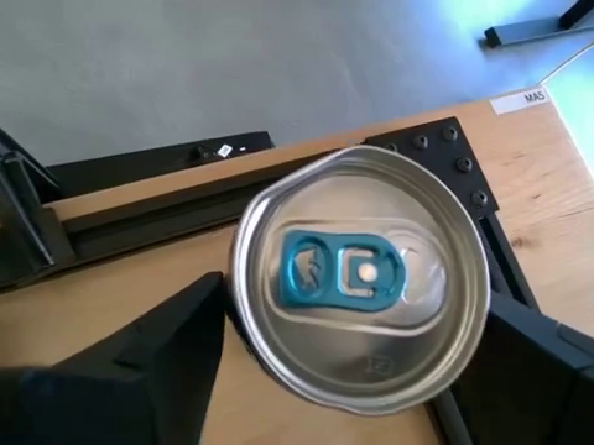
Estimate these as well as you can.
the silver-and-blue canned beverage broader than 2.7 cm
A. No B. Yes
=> B
